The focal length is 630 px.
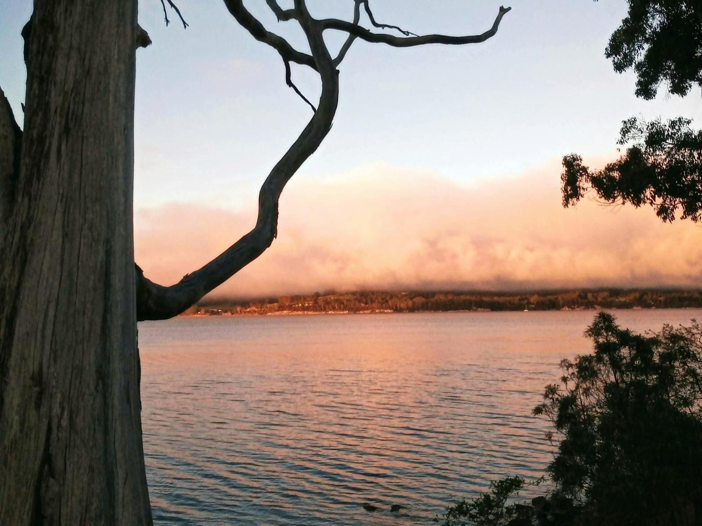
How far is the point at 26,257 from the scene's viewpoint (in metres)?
2.43

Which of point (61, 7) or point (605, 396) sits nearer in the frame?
point (61, 7)

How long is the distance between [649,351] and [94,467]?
28.7ft

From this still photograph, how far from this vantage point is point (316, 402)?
36.2 metres

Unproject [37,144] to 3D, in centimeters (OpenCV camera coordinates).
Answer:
(-124, -47, 249)

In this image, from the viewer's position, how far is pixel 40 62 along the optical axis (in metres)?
2.53

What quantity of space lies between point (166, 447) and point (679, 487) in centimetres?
2000

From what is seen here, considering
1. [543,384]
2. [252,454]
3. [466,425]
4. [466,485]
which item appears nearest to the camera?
[466,485]

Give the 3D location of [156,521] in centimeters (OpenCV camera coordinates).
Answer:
(-454, 604, 1473)

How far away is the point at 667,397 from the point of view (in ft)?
28.1

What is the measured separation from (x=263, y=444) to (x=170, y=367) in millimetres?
42318

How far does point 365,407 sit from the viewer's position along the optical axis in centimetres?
3441

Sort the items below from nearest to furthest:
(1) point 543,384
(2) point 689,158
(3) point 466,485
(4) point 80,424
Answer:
1. (4) point 80,424
2. (2) point 689,158
3. (3) point 466,485
4. (1) point 543,384

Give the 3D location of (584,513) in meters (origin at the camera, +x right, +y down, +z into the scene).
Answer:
(3.26, 3.51, 8.83)

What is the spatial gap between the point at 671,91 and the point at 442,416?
22.7 m

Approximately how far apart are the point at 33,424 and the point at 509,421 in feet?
87.9

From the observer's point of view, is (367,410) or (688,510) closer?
(688,510)

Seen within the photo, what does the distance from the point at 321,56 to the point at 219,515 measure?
13818mm

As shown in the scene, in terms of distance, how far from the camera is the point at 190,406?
34.9 m

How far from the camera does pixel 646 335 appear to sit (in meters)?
11.9

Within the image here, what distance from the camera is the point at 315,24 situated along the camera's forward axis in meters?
3.88

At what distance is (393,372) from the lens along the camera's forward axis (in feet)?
180

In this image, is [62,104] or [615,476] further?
[615,476]
